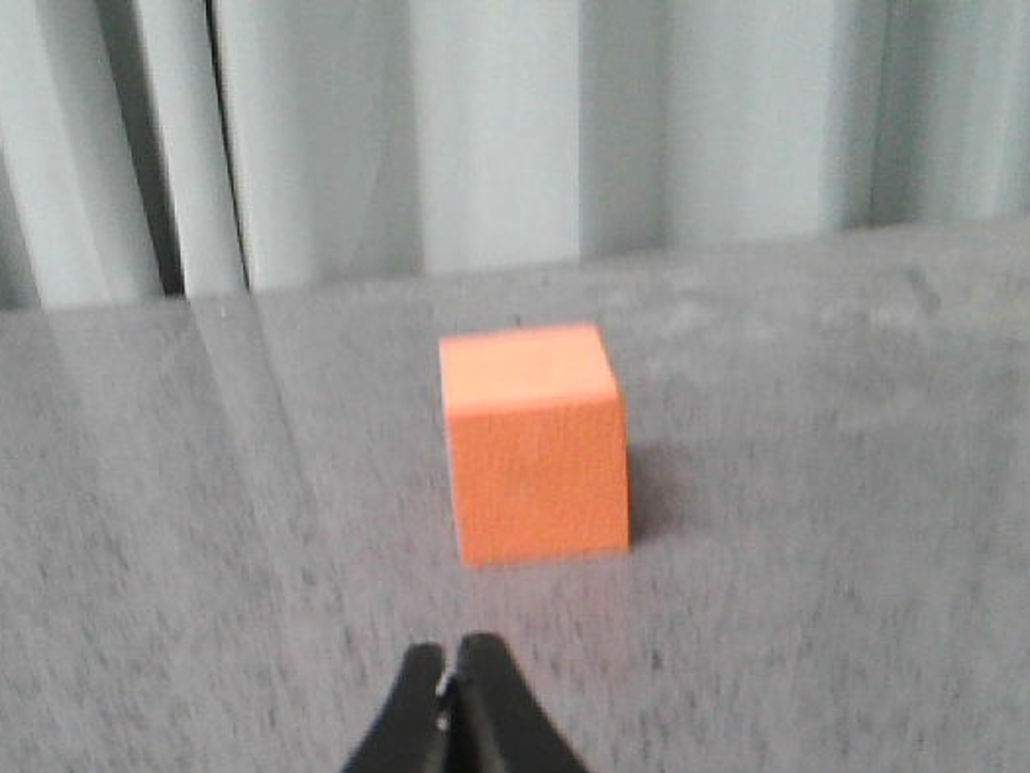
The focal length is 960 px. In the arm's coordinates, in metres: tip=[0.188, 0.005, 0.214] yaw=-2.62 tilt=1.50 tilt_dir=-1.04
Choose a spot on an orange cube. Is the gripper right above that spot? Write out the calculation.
Orange cube: pixel (532, 442)
Going straight down, the gripper lands: below the image
Offset right in the image ≈ 0.017 m
Offset up in the image ≈ 0.196 m
Image right, in the arm's axes = (cos(yaw), sin(yaw)) = (cos(-2.62), sin(-2.62)) = (-0.867, -0.498)
Image up, in the arm's axes = (-sin(yaw), cos(yaw)) = (0.498, -0.867)
Move = offset right × image right + offset up × image up = 0.017 × (-0.867, -0.498) + 0.196 × (0.498, -0.867) = (0.083, -0.178) m
Goal = tip + move = (0.188, 0.005) + (0.083, -0.178) = (0.271, -0.173) m
Distance to move = √(0.083² + (-0.178)²) = 0.196 m
Lined up (within 0.02 m)? 0.196 ≥ 0.02, so no
